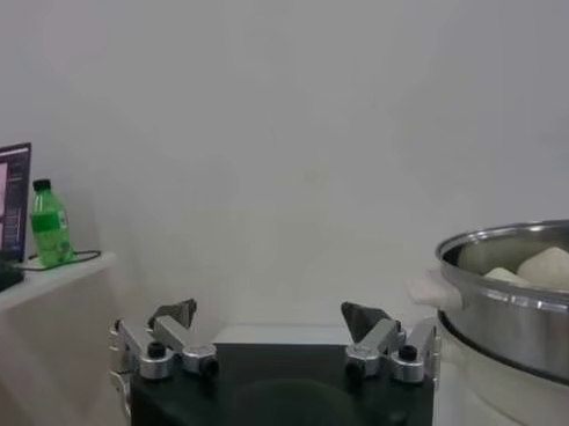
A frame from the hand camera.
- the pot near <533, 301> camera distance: 13 inches
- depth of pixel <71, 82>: 33 inches
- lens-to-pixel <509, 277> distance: 16 inches
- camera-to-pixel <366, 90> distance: 28 inches
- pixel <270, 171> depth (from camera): 31 inches
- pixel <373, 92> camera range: 28 inches
